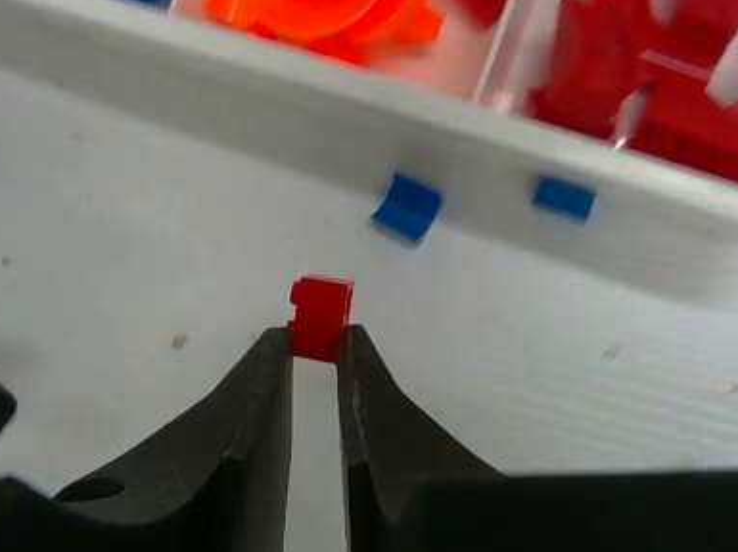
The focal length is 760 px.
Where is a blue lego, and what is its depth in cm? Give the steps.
Pixel: (409, 209)
Edges: (395, 234), (421, 181)
Span in the image = √((421 − 395)² + (234 − 181)²) = 59 px
True span ≈ 1.7 cm
Distance = focal length × true span ÷ span in the image = 760 × 1.7 ÷ 59 = 21.9 cm
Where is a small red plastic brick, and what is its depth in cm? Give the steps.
Pixel: (321, 298)
Edges: (308, 359), (325, 278)
Span in the image = √((325 − 308)² + (359 − 278)²) = 83 px
True span ≈ 1.6 cm
Distance = focal length × true span ÷ span in the image = 760 × 1.6 ÷ 83 = 14.7 cm
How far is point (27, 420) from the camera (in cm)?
24.9
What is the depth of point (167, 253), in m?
0.244
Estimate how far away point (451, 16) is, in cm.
22.4
